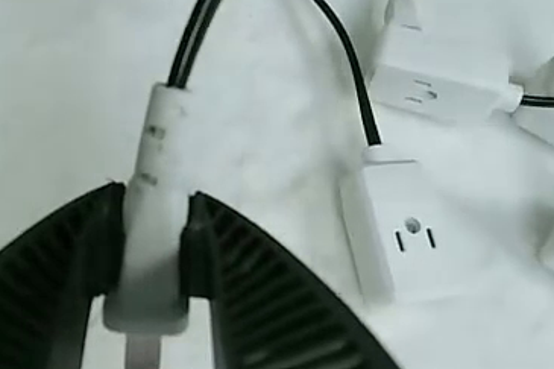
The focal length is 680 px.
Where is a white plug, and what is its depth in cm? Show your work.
Position in the image: (406, 246)
Endpoints: (357, 171), (431, 296)
Apparent span = sqrt((431 - 357)^2 + (296 - 171)^2) = 145 px
Actual span: about 5.0 cm
Depth = focal length * actual span / apparent span = 680 * 5.0 / 145 = 23.4 cm
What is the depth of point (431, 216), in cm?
24.5
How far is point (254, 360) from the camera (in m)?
0.092
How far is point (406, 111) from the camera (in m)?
0.285
